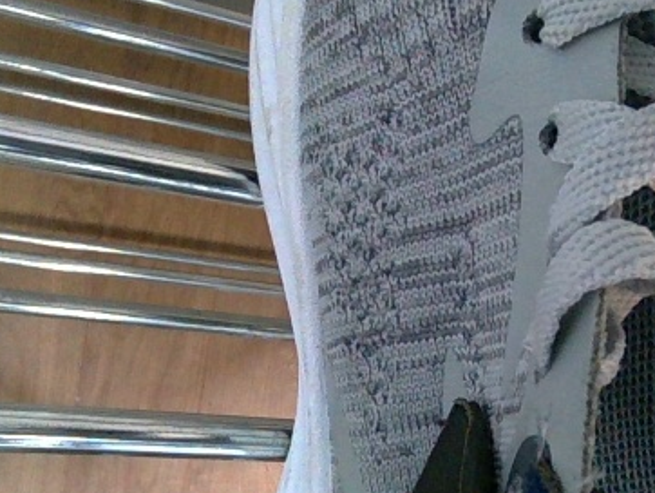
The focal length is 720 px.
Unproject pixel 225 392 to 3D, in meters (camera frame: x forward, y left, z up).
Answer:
(0.683, 0.093, -0.135)

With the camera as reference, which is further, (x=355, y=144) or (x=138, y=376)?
(x=138, y=376)

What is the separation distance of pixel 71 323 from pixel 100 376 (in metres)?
0.052

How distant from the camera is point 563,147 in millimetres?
81

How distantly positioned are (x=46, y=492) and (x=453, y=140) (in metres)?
0.639

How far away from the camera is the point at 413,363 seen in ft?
0.328

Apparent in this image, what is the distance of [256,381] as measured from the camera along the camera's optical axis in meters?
0.691

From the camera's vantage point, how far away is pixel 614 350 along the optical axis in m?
0.069

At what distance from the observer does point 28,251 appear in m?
0.621

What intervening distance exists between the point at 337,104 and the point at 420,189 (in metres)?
0.021

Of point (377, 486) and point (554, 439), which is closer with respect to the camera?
point (554, 439)

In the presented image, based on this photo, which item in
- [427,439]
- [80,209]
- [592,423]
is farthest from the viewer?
[80,209]

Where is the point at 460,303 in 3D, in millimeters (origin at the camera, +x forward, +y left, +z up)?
(94, -18, -8)

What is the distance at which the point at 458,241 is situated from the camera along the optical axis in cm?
9.6

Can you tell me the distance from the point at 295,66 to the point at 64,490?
2.009 feet

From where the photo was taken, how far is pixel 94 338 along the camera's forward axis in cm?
64.6

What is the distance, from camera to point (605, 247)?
70 mm

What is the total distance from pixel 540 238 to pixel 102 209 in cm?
59.6

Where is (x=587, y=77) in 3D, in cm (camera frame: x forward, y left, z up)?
(8.3, -3.1, 2.0)

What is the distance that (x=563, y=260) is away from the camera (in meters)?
0.073

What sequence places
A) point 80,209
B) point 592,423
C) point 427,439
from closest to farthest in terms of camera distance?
1. point 592,423
2. point 427,439
3. point 80,209

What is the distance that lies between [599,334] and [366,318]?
4.6 centimetres
